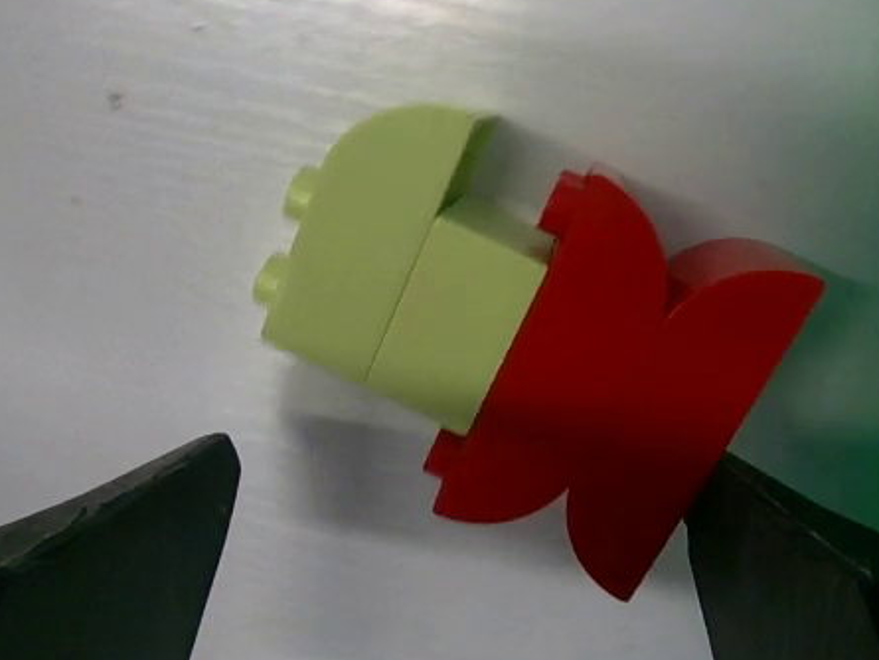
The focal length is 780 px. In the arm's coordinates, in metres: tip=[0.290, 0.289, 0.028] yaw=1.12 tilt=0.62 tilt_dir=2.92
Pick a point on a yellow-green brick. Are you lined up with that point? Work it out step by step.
Yellow-green brick: at (477, 275)
Where the gripper would land if it went straight down: (454, 458)
Error right in the picture ≈ 0.008 m
Error up in the picture ≈ 0.038 m
Picture right, in the arm's axes = (cos(yaw), sin(yaw)) = (cos(1.12), sin(1.12)) = (0.436, 0.900)
Picture up, in the arm's axes = (-sin(yaw), cos(yaw)) = (-0.900, 0.436)
Move = error right * picture right + error up * picture up = 0.008 * (0.436, 0.900) + 0.038 * (-0.900, 0.436) = (-0.031, 0.024) m
Goal = tip + move = (0.290, 0.289) + (-0.031, 0.024) = (0.259, 0.313) m
Length of the move = sqrt((-0.031)^2 + 0.024^2) = 0.039 m
Lined up (within 0.02 m)? 0.039 >= 0.02, so no
